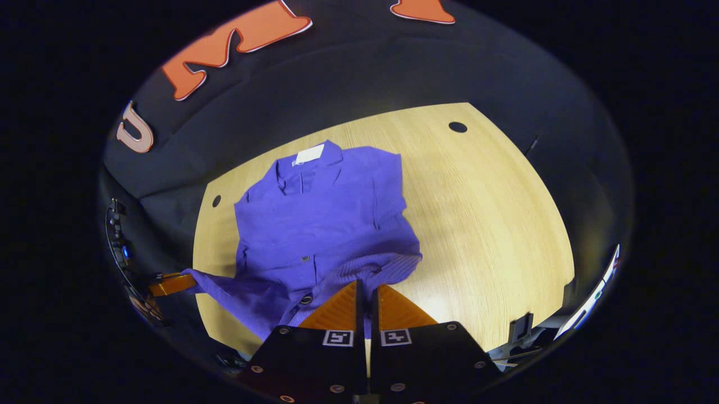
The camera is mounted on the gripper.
measured distance the garment at <319, 218> to the surface at <274, 278>	17 centimeters
sensor-to-garment at <319, 218> distance	34 centimeters
true distance the surface at <228, 108> to the surface at <333, 303>	52 centimeters
the surface at <464, 319>–the surface at <225, 187> distance	81 centimeters
the surface at <349, 101> camera distance	41 centimeters
farther object (the surface at <225, 187> | the surface at <228, 108>)	the surface at <225, 187>
distance camera to the surface at <464, 319>	21 centimeters
closer to camera (the surface at <333, 303> vs the surface at <286, 293>)	the surface at <333, 303>
